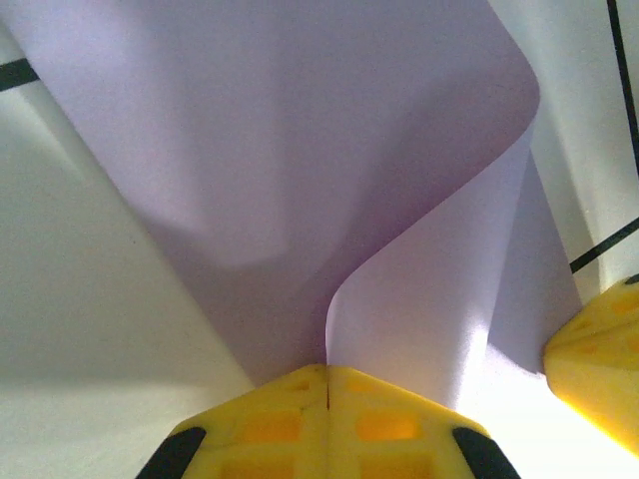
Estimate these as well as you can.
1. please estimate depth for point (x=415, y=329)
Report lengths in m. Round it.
roughly 0.11 metres
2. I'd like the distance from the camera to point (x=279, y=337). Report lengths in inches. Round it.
roughly 4 inches
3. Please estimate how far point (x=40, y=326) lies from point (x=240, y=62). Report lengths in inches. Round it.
roughly 3 inches
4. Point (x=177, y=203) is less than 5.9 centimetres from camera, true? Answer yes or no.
no
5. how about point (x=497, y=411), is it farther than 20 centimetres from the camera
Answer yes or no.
no
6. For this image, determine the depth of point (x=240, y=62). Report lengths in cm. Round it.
roughly 8 centimetres
